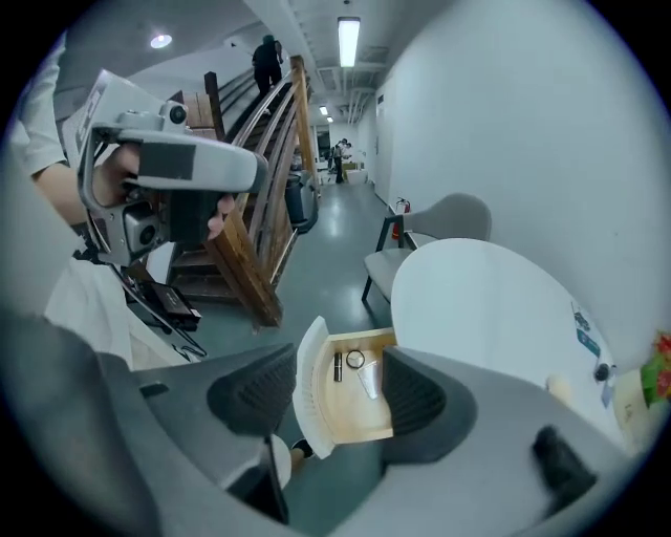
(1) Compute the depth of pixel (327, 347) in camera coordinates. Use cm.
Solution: roughly 34.4 centimetres
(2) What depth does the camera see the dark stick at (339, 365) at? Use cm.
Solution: roughly 38.0 centimetres
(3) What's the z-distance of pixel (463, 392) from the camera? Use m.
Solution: roughly 0.040 metres
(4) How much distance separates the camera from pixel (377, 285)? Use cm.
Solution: roughly 72.5 centimetres
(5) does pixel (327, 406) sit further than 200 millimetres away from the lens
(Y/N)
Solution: Y
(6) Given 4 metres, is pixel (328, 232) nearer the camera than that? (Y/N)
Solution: Y
